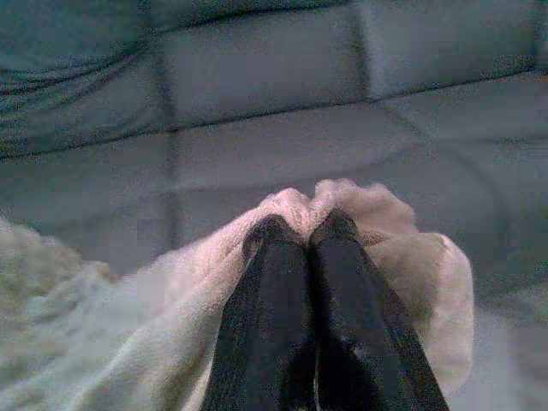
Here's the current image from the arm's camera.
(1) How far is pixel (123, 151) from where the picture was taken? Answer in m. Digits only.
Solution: 0.82
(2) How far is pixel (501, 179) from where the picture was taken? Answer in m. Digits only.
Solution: 0.63
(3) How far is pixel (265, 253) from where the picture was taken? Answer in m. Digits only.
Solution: 0.08
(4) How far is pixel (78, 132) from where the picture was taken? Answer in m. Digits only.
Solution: 0.85
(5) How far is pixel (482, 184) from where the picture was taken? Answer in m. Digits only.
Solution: 0.62
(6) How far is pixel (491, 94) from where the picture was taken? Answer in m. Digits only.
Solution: 0.92
